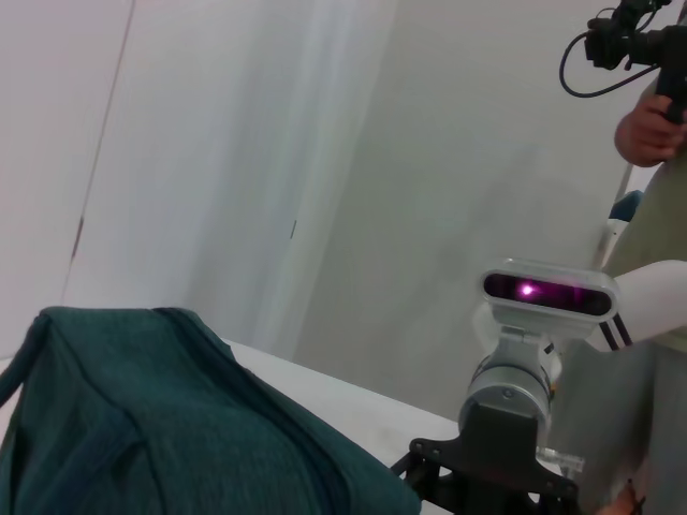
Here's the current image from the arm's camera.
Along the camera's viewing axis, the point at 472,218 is 154 centimetres out.
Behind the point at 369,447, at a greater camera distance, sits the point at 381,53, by 76 centimetres.
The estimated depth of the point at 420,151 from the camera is 153 centimetres.
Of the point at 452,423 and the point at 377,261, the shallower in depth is the point at 452,423.
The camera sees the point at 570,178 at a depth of 150 centimetres.
